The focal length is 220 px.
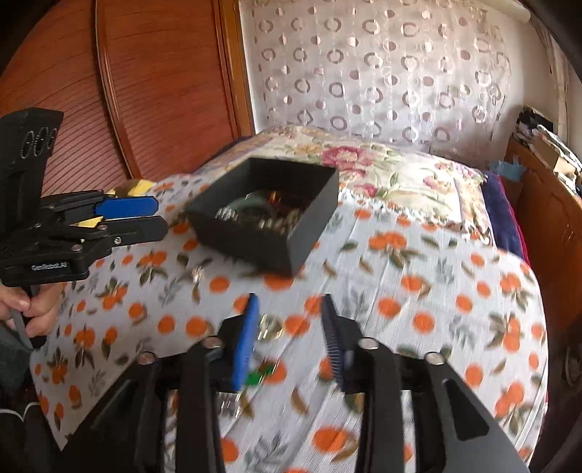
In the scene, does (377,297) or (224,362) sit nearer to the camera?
(224,362)

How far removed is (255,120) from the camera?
211.3cm

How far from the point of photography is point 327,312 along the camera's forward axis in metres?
0.10

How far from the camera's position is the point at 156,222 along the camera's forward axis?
138 millimetres

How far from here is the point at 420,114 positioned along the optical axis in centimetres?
139.3

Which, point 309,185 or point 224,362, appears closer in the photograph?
point 224,362

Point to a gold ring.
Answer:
(270, 328)

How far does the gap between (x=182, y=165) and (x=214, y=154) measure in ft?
0.79

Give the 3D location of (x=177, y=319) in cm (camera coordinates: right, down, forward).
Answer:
(-10.5, 6.9, 18.3)

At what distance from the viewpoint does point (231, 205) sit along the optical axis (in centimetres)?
26.7

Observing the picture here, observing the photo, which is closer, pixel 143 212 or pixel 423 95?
pixel 143 212

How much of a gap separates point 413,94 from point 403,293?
6.305 ft

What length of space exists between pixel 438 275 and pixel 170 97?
114.2 centimetres

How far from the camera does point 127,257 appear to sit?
0.829 ft

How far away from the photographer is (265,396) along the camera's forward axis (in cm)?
13.3

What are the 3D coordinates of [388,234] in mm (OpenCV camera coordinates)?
(111, -12, 237)

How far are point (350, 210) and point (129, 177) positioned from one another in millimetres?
935

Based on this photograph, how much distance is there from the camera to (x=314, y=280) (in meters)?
0.20
